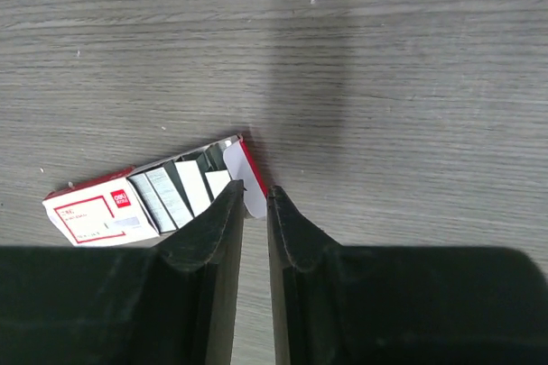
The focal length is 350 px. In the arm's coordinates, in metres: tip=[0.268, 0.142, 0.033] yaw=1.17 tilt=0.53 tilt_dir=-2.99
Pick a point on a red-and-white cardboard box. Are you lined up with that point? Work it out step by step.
Red-and-white cardboard box: at (101, 212)
Spot straight below the gripper: (262, 177)
Offset right in the image ≈ -0.090 m
Offset up in the image ≈ -0.034 m
Image right, in the arm's axes = (cos(yaw), sin(yaw)) = (cos(1.17), sin(1.17)) = (0.390, 0.921)
Image up, in the arm's axes = (-sin(yaw), cos(yaw)) = (-0.921, 0.390)
Move = offset right × image right + offset up × image up = -0.090 × (0.390, 0.921) + (-0.034) × (-0.921, 0.390) = (-0.004, -0.096) m
Target = tip + move = (0.268, 0.142) + (-0.004, -0.096) = (0.264, 0.046) m
Length of the move = √((-0.004)² + (-0.096)²) = 0.096 m
Lined up (within 0.02 m)? 0.096 ≥ 0.02, so no
